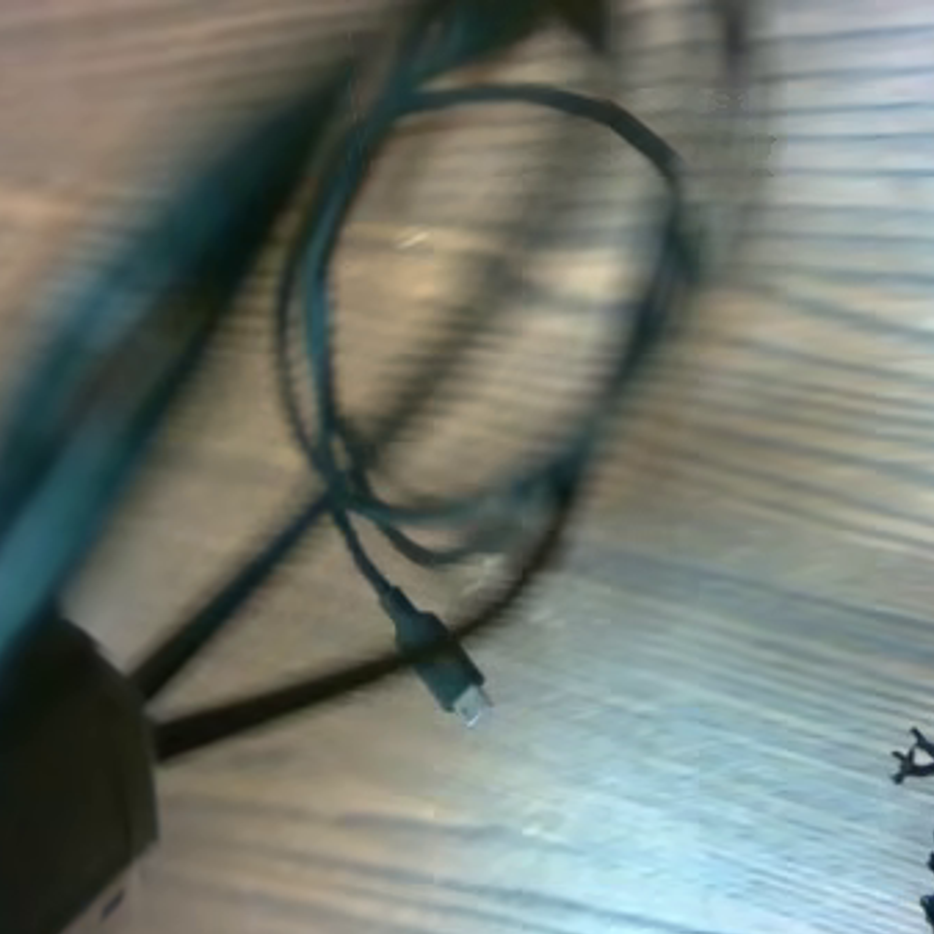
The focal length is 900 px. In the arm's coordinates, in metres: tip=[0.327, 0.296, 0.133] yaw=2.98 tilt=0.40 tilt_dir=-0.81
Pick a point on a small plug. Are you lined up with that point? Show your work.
Small plug: at (446, 667)
Spot straight below the gripper: (696, 534)
Offset right in the image ≈ -0.069 m
Offset up in the image ≈ -0.046 m
Image right, in the arm's axes = (cos(yaw), sin(yaw)) = (cos(2.98), sin(2.98)) = (-0.987, 0.161)
Image up, in the arm's axes = (-sin(yaw), cos(yaw)) = (-0.161, -0.987)
Move = offset right × image right + offset up × image up = -0.069 × (-0.987, 0.161) + (-0.046) × (-0.161, -0.987) = (0.076, 0.034) m
New position = tip + move = (0.327, 0.296) + (0.076, 0.034) = (0.403, 0.330) m
Distance to move = √(0.076² + 0.034²) = 0.083 m
Lined up (within 0.02 m)? 0.083 ≥ 0.02, so no
